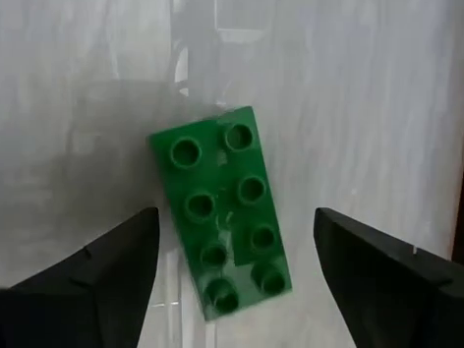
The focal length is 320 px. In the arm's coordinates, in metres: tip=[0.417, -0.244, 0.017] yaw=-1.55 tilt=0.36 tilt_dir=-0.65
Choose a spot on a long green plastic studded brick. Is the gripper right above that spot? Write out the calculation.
Long green plastic studded brick: pixel (222, 212)
Going straight down, the gripper lands at: (233, 225)
Error right in the picture ~ -0.006 m
Error up in the picture ~ 0.007 m
Picture right, in the arm's axes = (cos(yaw), sin(yaw)) = (cos(-1.55), sin(-1.55)) = (0.021, -1.000)
Picture up, in the arm's axes = (-sin(yaw), cos(yaw)) = (1.000, 0.021)
Move = error right * picture right + error up * picture up = -0.006 * (0.021, -1.000) + 0.007 * (1.000, 0.021) = (0.007, 0.006) m
Goal = tip + move = (0.417, -0.244) + (0.007, 0.006) = (0.424, -0.238) m
Distance to move = sqrt(0.007**2 + 0.006**2) = 0.009 m
Lined up (within 0.02 m)? 0.009 < 0.02, so yes
